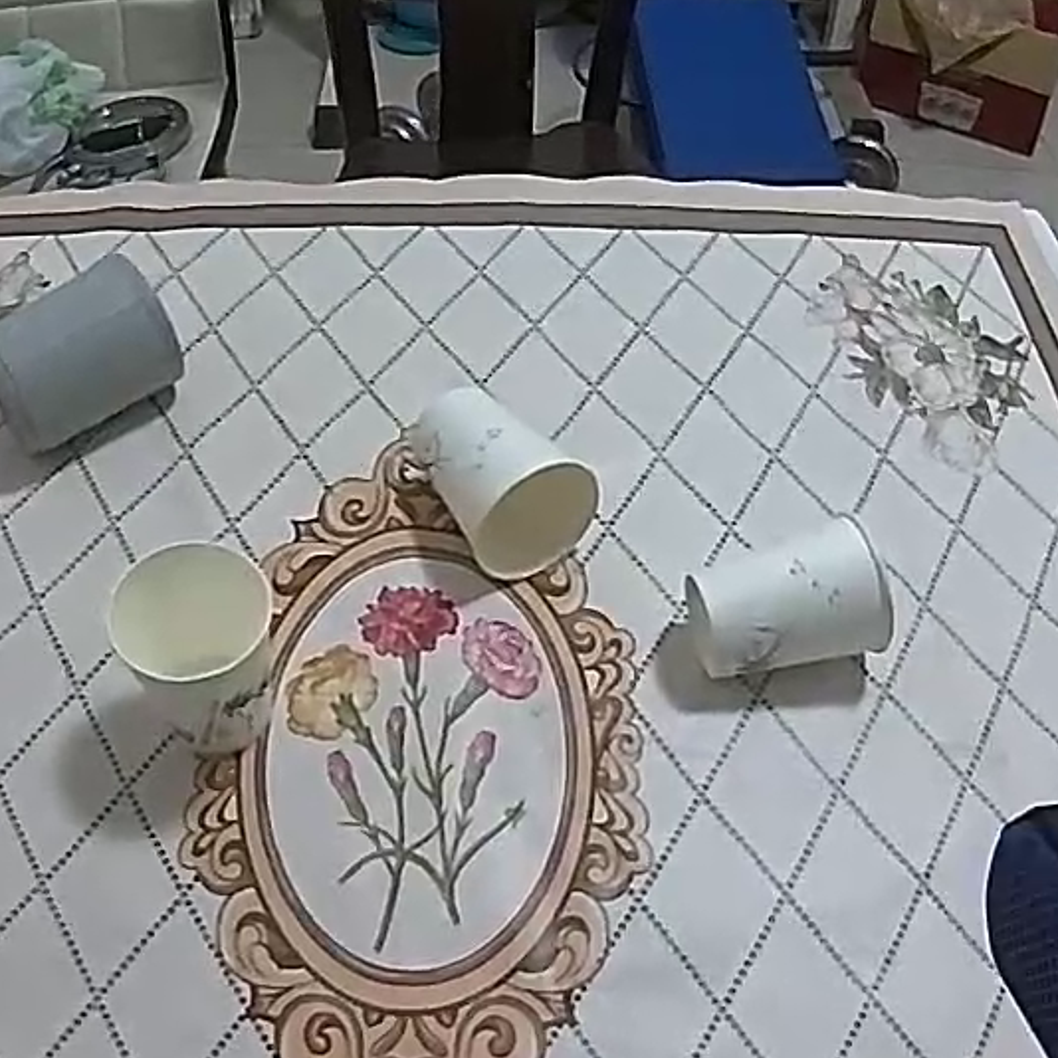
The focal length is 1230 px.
With columns numbered from the left edge, is the column shift that would bring the cream cup near [193, 634] to the centre positive or negative? Positive.
Would sliding the white cup near [514, 480] rightward in the image start closing the horizontal gap to the grey cup near [78, 357]? No.
Would the cream cup near [193, 634] be on the left or right hand side of a person facing the camera head-on? Right.
A tray lid slides in from the camera's right side. Which is hidden first: the white cup near [514, 480] or the grey cup near [78, 357]? The white cup.
